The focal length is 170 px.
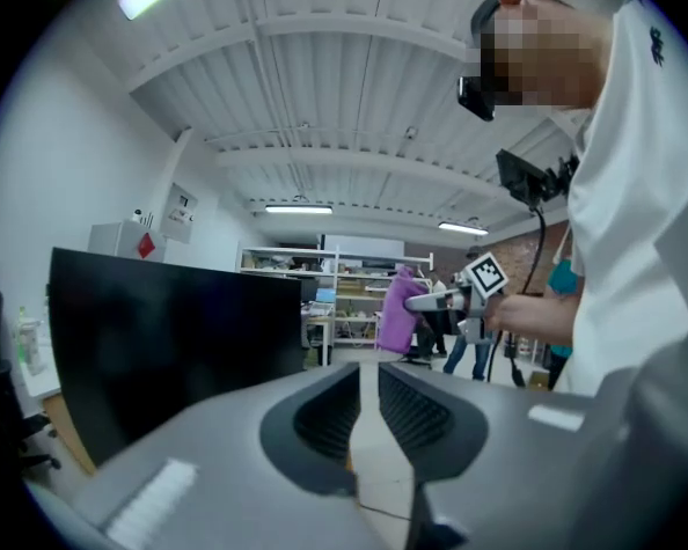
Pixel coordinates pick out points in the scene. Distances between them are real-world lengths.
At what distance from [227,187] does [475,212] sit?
4584mm

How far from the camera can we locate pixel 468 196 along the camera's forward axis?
241.9 centimetres

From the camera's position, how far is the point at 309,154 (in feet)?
6.049

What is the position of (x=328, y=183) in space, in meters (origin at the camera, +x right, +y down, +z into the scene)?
(-0.268, -1.481, 2.660)

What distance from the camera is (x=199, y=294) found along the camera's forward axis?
0.956ft

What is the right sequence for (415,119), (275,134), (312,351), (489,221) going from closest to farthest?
(415,119) < (275,134) < (312,351) < (489,221)

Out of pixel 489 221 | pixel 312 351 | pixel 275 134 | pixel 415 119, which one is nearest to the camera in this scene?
pixel 415 119

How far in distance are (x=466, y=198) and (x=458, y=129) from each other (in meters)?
1.573

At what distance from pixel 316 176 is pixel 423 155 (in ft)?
5.081

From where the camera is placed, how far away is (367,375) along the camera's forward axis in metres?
1.970

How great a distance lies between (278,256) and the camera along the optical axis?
3760 mm

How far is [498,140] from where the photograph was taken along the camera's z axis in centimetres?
119.6

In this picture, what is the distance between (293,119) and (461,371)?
3.684 metres

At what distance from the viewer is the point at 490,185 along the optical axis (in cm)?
189.4

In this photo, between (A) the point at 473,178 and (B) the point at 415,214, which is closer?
(A) the point at 473,178

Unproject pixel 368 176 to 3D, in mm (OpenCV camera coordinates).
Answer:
(352, -1471, 2397)

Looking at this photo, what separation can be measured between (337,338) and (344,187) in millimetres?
2587

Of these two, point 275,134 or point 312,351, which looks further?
point 312,351

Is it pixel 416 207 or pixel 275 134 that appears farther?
pixel 416 207

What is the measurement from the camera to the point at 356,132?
156.3 cm

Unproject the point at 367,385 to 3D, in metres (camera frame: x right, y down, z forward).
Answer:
(0.251, 1.243, 1.762)

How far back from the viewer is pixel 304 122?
4.838 feet

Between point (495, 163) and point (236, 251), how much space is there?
428.5 centimetres
